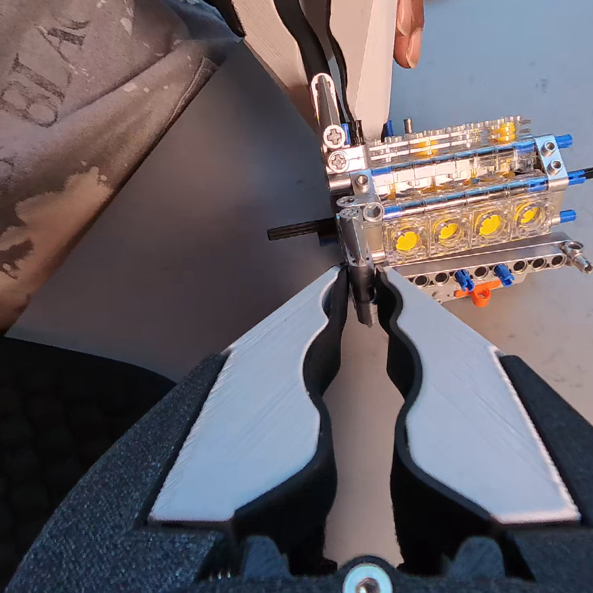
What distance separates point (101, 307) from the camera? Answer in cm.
25.6 cm

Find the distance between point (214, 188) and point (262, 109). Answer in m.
0.067 m

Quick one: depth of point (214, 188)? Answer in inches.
10.9 in

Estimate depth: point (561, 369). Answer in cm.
17.8 cm

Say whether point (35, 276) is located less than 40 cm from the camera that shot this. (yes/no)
yes

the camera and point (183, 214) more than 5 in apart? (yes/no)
yes

